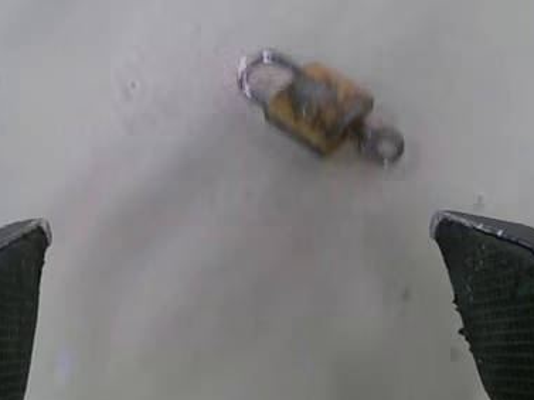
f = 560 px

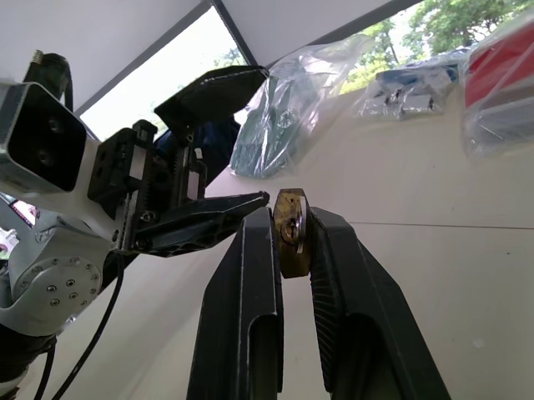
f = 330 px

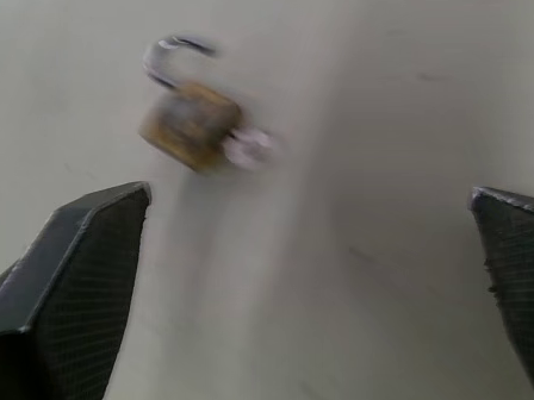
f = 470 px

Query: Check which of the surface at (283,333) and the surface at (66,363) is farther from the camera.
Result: surface at (283,333)
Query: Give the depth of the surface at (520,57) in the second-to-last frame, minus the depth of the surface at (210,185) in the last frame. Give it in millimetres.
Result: 180
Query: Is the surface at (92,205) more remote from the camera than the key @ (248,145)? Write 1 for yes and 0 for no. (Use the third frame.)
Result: 0
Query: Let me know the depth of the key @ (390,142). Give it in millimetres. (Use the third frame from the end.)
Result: 148
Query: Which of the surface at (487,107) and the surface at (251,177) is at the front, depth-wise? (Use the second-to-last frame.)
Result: surface at (487,107)
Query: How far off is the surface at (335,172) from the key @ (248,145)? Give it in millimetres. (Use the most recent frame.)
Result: 25
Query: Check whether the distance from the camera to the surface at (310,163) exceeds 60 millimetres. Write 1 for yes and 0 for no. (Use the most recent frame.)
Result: 1
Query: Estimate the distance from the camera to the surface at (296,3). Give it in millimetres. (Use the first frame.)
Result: 176
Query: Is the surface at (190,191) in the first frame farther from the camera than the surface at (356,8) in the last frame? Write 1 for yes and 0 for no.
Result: 1
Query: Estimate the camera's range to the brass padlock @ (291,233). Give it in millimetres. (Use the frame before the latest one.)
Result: 91
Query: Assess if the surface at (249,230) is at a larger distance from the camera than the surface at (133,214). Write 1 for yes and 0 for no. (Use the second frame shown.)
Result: 0
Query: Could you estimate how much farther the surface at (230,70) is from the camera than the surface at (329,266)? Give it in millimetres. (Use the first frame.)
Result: 32
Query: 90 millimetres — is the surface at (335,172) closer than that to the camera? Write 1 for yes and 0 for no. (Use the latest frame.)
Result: 0
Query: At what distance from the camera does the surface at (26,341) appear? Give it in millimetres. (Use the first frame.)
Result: 83
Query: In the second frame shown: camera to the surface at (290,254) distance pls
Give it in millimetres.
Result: 90
